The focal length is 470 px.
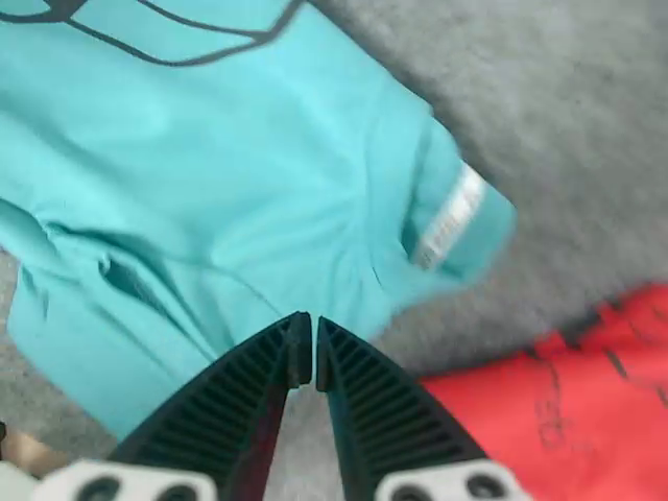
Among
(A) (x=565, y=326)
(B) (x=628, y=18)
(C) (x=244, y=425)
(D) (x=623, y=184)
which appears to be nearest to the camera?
(C) (x=244, y=425)

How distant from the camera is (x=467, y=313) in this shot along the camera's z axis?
0.761 feet

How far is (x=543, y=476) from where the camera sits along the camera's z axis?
0.825 feet

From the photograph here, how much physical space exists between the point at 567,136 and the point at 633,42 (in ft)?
0.138

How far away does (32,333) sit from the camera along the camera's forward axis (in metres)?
0.220

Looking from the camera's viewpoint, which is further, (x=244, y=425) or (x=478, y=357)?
(x=478, y=357)

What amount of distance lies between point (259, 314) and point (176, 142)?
0.086 meters

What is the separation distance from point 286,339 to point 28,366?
0.177 m

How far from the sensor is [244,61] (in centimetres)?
18.0

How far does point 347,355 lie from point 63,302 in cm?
16.3

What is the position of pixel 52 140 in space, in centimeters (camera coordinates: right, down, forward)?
(-11.6, -4.4, 18.8)

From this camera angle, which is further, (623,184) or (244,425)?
(623,184)

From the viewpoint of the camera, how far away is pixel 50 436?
242 millimetres

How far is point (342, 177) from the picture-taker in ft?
0.661

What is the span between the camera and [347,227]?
0.690 ft

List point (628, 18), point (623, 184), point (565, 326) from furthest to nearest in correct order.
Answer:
point (565, 326) → point (623, 184) → point (628, 18)

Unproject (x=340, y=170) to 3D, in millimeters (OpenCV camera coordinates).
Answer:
(-1, -34, 200)

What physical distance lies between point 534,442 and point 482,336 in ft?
0.203

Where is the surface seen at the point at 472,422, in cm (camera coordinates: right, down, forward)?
(6.3, 8.4, 23.1)

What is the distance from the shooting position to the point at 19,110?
18.3 cm

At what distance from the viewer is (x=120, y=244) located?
0.207 metres

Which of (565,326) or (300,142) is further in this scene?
(565,326)

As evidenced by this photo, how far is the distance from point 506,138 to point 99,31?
16.4cm
